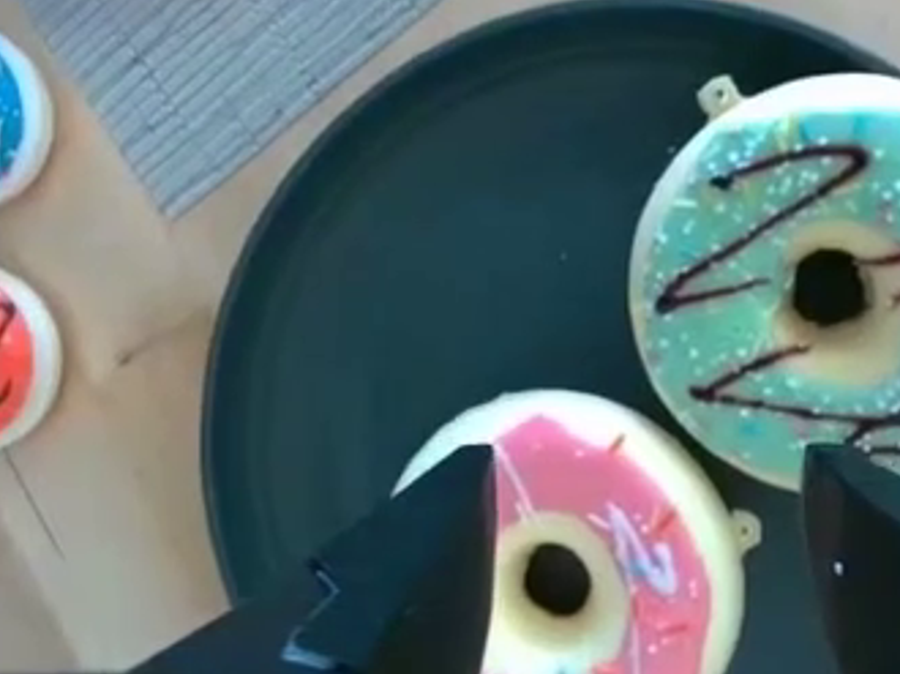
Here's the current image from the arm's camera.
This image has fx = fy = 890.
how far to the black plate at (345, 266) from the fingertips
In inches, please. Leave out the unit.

5.6

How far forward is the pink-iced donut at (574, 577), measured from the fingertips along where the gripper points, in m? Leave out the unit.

0.066

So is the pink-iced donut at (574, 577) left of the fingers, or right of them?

left

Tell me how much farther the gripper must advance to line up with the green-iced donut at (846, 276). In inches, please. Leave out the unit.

3.0

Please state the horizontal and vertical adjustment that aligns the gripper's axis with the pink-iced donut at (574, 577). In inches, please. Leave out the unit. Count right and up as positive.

-0.5, -2.3

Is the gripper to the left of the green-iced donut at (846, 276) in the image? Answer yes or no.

yes

